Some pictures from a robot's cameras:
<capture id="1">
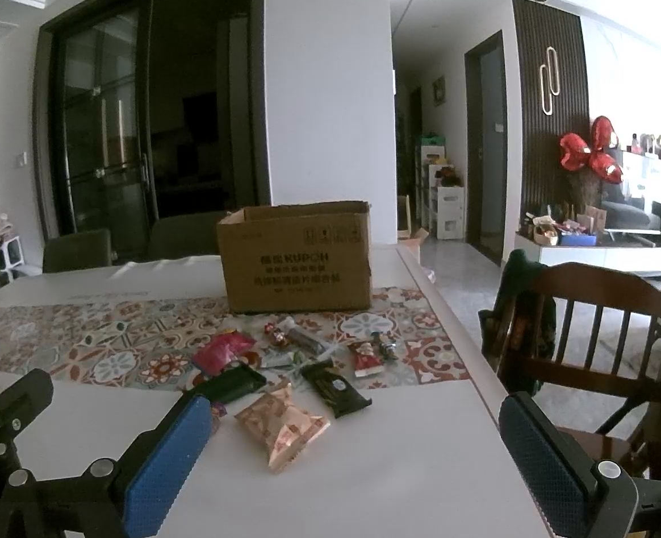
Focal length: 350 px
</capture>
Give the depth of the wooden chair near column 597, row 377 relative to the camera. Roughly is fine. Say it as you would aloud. four hundred fifty-five millimetres
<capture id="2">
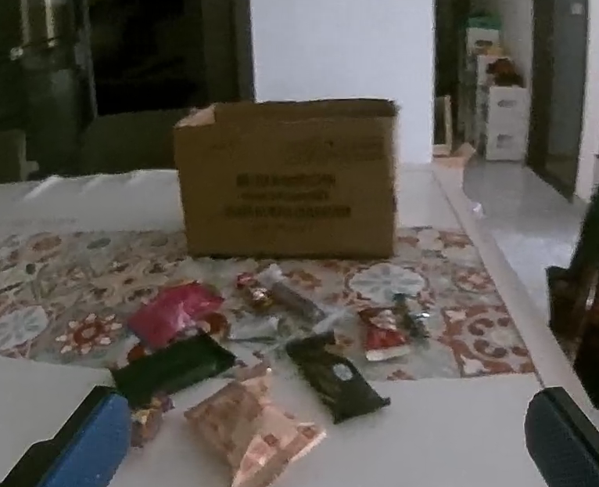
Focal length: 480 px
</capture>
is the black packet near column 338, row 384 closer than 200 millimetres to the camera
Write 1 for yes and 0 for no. 0
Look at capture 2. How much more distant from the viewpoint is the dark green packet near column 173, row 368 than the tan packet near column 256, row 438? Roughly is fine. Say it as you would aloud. ninety millimetres
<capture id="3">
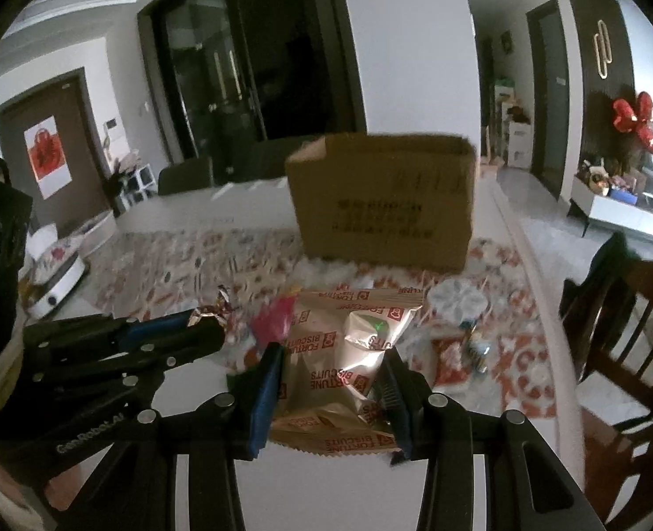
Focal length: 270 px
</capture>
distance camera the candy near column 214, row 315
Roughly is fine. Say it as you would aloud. one hundred thirty-five millimetres
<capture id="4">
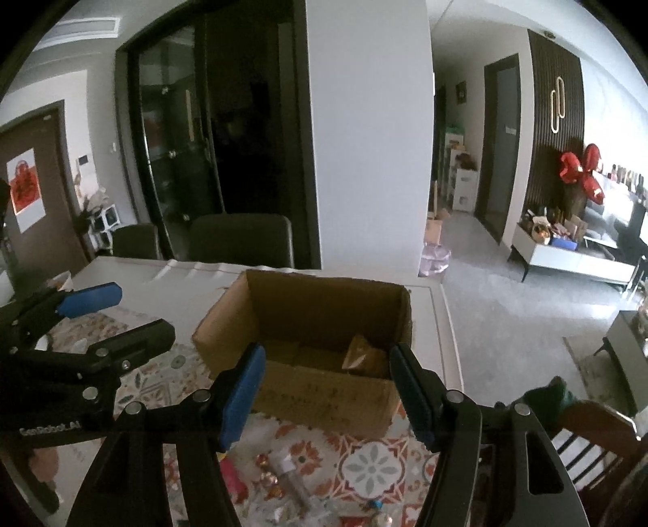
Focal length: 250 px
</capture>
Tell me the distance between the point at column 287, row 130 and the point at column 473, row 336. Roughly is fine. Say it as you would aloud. one thousand six hundred forty-nine millimetres
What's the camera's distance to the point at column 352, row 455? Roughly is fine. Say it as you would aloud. two hundred sixty-six millimetres
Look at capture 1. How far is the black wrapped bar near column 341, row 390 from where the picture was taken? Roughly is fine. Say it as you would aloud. three hundred fifty millimetres
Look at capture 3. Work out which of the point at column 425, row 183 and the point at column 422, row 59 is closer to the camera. the point at column 425, row 183
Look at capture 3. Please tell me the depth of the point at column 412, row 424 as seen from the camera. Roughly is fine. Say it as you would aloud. sixty-six millimetres
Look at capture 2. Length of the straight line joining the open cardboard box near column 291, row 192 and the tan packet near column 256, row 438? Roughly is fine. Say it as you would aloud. two hundred eighty-seven millimetres
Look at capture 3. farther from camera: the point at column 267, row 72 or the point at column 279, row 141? the point at column 267, row 72
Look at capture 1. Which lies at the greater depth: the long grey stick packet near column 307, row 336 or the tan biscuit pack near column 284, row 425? the long grey stick packet
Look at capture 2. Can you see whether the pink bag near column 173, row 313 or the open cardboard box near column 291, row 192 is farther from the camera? the open cardboard box
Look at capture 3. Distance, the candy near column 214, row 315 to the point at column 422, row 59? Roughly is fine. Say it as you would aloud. one thousand four hundred nineteen millimetres
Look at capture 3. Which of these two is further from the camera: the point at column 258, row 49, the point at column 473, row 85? the point at column 258, row 49
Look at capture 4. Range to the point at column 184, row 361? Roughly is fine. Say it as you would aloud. three hundred ninety-six millimetres
